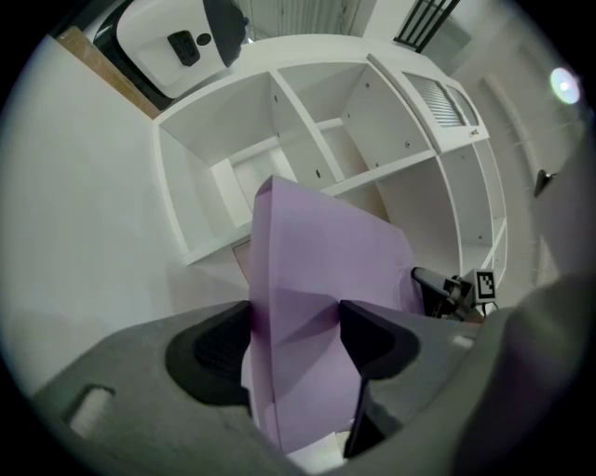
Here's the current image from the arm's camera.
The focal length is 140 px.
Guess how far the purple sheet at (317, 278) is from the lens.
The estimated depth of the purple sheet at (317, 278) from the camera is 8.9cm.
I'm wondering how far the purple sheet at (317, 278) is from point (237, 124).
The distance from point (237, 124) to the purple sheet at (317, 278) is 37.3cm.
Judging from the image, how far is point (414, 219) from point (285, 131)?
Measured point to point, point (414, 219) and point (285, 131) are 41.9cm apart.
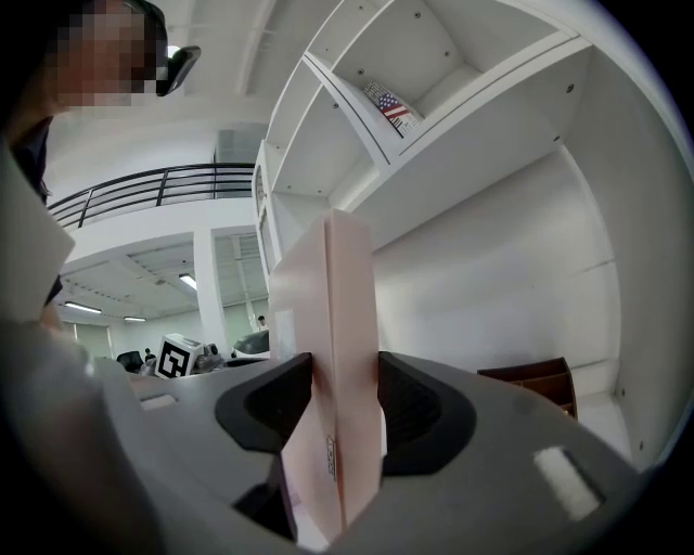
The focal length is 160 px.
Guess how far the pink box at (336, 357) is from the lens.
The estimated depth of the pink box at (336, 357) from the camera is 8.8cm.
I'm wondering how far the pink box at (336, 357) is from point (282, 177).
The distance from point (282, 177) to the pink box at (336, 357) is 56.8cm.
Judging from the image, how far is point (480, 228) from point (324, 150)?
Measured point to point, point (480, 228) and point (324, 150) are 47.0cm apart.
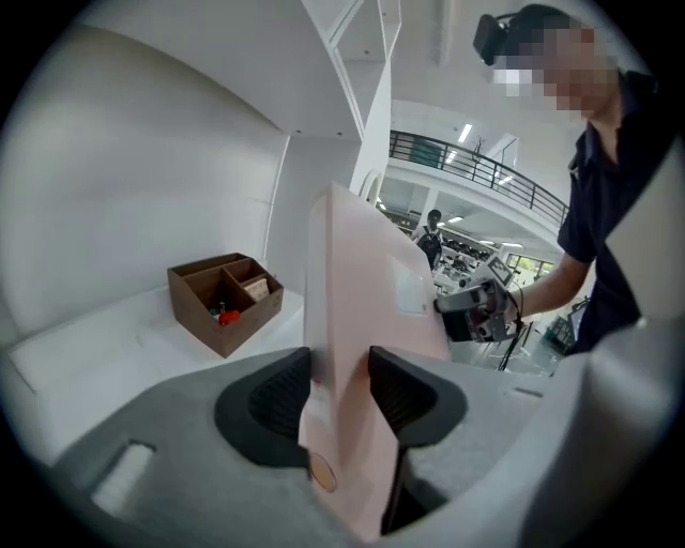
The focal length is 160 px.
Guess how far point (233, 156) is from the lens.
The estimated depth of point (233, 156) from the camera is 30.3cm.
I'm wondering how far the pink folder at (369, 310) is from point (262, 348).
The distance from point (262, 348) to the pink folder at (369, 310) is 26.1cm.
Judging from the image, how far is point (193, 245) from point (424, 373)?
Measured point to point, point (193, 245) and point (424, 373) are 46.0cm apart.
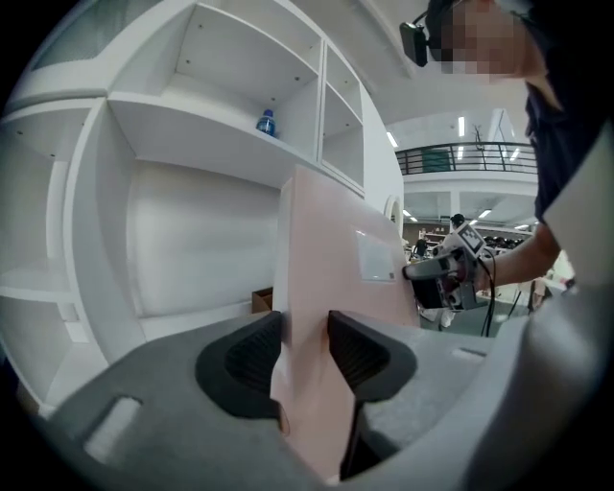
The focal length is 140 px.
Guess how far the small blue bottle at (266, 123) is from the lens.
The estimated depth of the small blue bottle at (266, 123) from the camera is 37.1cm.
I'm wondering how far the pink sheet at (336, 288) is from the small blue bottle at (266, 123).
The distance from the small blue bottle at (266, 123) to the pink sheet at (336, 288) is 51.0cm.
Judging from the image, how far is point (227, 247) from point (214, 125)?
Measured point to point, point (227, 247) and point (214, 125) are 37.7cm apart.
